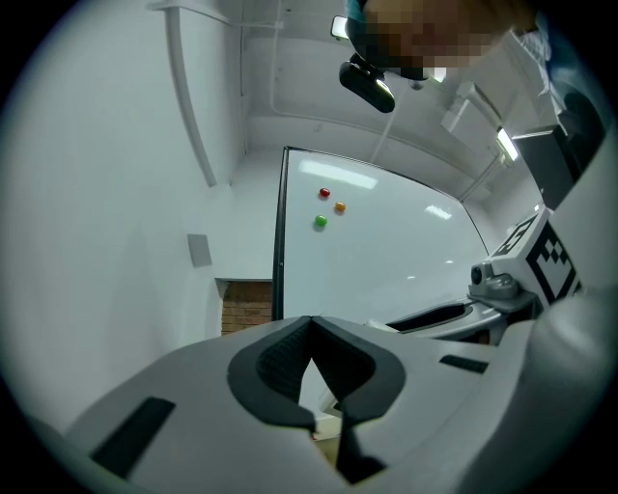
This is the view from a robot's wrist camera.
What's the camera depth reading for the point at (275,187) (inches)? Leave out the unit. Answer: 52.2
The point at (405,176) vs the point at (413,171): is the first one nearer the camera? Return a boolean. Answer: true
distance from camera to the point at (303,260) (inches)? Leave out the unit. Answer: 11.0
Estimate the real-world distance between the point at (230,261) and the point at (232,303). Give it in inches. Leave out the unit. Answer: 11.9
how far is it the point at (303,260) to the point at (405,176)
Give it in inches. Leave out the unit. Answer: 26.7
The point at (230,261) is how far from the camera (inches)? Leave out the unit. Answer: 37.2
the depth at the point at (293,143) (inches)? Leave out the unit. Answer: 63.8
